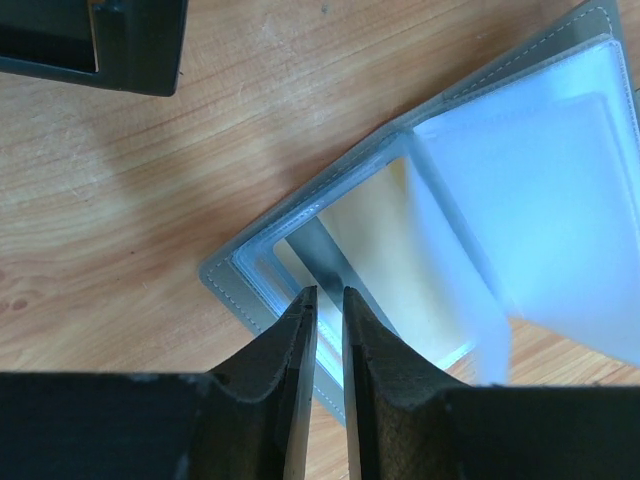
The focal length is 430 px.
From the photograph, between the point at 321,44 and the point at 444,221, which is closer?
the point at 321,44

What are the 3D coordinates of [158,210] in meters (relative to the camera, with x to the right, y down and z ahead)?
(-0.049, -0.009, 0.134)

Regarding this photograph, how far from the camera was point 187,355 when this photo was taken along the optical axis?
0.513ft

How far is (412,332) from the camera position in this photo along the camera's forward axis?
0.170 metres

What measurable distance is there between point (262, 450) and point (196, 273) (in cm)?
10.0

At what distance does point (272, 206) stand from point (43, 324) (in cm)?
8.0

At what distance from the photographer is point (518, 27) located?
149 millimetres

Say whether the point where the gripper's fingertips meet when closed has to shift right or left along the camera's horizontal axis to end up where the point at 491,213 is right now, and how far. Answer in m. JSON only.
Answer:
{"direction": "right", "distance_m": 0.057}

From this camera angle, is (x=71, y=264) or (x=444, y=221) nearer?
(x=71, y=264)

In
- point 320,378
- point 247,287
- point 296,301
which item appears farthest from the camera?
point 320,378

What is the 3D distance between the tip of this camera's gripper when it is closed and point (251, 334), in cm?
3.5

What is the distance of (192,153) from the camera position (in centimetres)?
13.1

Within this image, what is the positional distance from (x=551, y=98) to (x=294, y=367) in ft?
0.358

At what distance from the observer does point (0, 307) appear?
0.130 meters

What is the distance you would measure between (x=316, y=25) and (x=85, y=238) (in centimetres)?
9.3

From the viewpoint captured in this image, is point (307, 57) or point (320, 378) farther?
point (320, 378)

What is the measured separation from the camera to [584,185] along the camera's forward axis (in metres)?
0.141

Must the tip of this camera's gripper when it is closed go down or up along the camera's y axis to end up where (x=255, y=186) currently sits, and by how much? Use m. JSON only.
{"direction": "up", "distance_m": 0.036}

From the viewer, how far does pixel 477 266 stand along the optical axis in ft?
0.542

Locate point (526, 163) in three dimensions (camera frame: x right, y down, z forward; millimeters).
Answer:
(67, -25, 137)

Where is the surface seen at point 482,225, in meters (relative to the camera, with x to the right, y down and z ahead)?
(0.058, -0.005, 0.152)

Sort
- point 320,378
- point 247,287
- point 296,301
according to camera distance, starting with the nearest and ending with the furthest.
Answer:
point 296,301 → point 247,287 → point 320,378

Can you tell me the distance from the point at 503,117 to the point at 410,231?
4.8 cm

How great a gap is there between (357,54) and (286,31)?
0.023 m

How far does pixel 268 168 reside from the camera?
140mm

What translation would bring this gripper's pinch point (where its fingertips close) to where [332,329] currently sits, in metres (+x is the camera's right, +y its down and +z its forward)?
(0.002, 0.015, 0.017)

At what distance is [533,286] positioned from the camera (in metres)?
0.163
